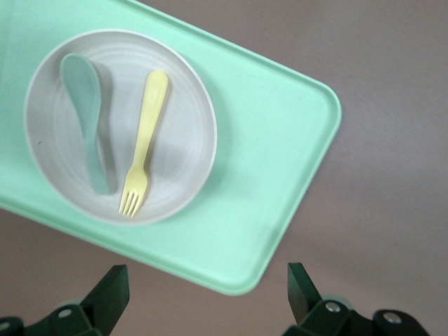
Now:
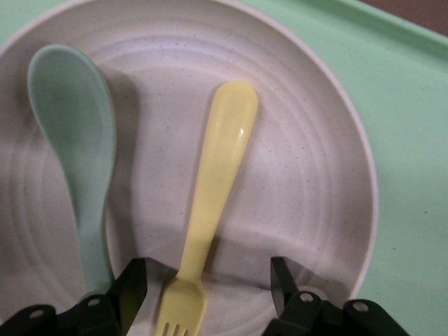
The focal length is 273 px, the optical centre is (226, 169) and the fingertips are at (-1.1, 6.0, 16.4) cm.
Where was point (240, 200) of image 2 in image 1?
[162, 130]
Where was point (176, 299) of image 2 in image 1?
[131, 177]
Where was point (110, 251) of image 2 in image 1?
[99, 155]
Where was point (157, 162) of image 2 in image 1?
[122, 109]
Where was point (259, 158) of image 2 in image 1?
[171, 108]
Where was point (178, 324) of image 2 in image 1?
[134, 192]
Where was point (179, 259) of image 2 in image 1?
[133, 159]
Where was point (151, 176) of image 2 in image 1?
[119, 116]
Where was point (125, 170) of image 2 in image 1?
[106, 113]
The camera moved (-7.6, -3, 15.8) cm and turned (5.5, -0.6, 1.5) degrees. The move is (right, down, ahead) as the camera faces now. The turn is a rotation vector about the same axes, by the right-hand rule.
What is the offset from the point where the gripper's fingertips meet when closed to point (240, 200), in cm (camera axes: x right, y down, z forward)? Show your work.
Same point in image 1: (162, 130)
Lens distortion: small
Corrected for the turn = (162, 130) rotated by (-5.5, 0.6, -1.5) degrees = (165, 158)
Shift in x = 165 - 240 = -75 px
Pixels from centre = 165 - 226 = -61 px
Depth = (focal length * move right - pixels from centre * move ahead) / shift = (273 * (-7.6) - (-61) * 15.8) / (-75) = (-2074.8 - (-963.8)) / (-75) = -1111 / (-75) = 14.8 cm
Right of the camera = (x - centre x) * depth / focal length = (240 - 226) * 14.8 / 273 = 0.8 cm
Down from the camera = (y - centre y) * depth / focal length = (200 - 169) * 14.8 / 273 = 1.7 cm
From the fingertips = (right, down, depth) - fingertips = (0.8, 1.7, 14.8) - (-1.1, 6.0, 16.4) = (1.9, -4.3, -1.6) cm
Between the fingers? no
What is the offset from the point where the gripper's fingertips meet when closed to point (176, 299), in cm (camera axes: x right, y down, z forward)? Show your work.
Same point in image 1: (131, 177)
Lens distortion: small
Corrected for the turn = (131, 177) rotated by (-5.5, 0.6, -1.5) degrees = (134, 206)
Shift in y = 206 - 299 = -93 px
Pixels from centre = 206 - 169 = 37 px
Depth = (focal length * move down - pixels from centre * move ahead) / shift = (273 * (-3) - 37 * 15.8) / (-93) = (-819 - 584.6) / (-93) = -1403.6 / (-93) = 15.1 cm
Right of the camera = (x - centre x) * depth / focal length = (176 - 226) * 15.1 / 273 = -2.8 cm
Down from the camera = (y - centre y) * depth / focal length = (299 - 169) * 15.1 / 273 = 7.2 cm
From the fingertips = (right, down, depth) - fingertips = (-2.8, 7.2, 15.1) - (-1.1, 6.0, 16.4) = (-1.7, 1.2, -1.3) cm
Between the fingers? maybe
